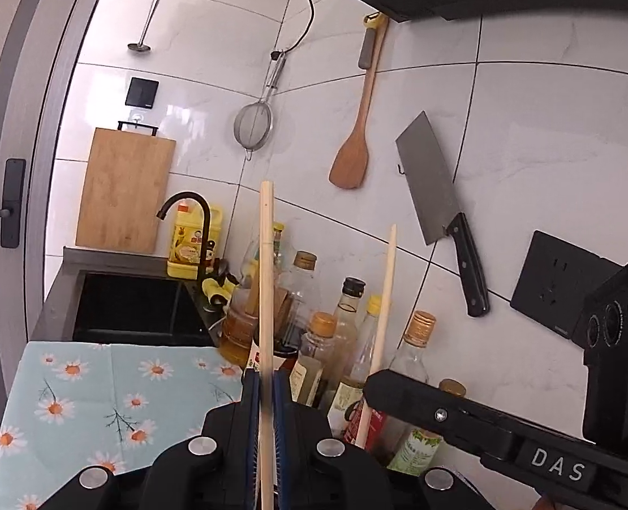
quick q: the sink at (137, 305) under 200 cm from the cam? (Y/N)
Y
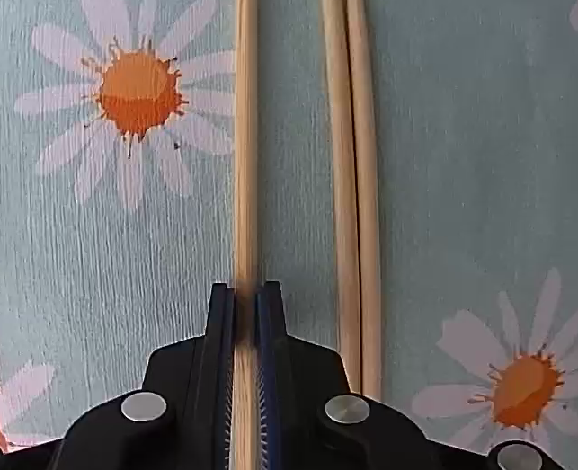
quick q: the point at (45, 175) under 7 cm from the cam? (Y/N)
N
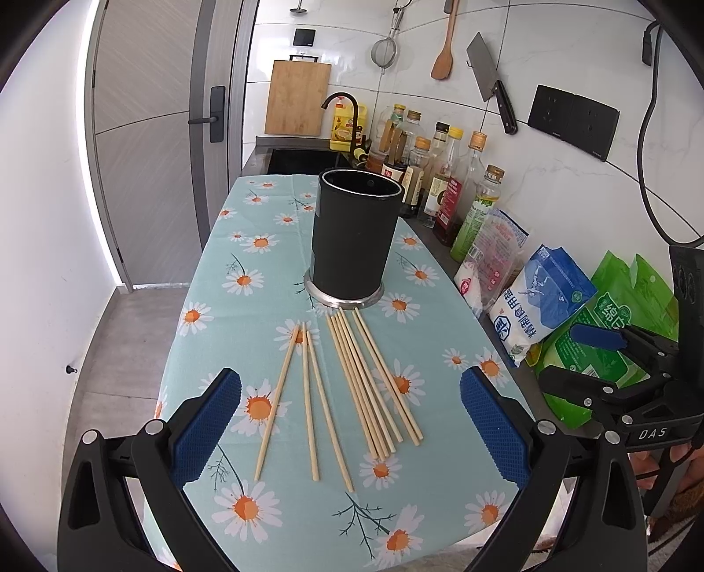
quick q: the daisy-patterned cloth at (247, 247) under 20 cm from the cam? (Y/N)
N
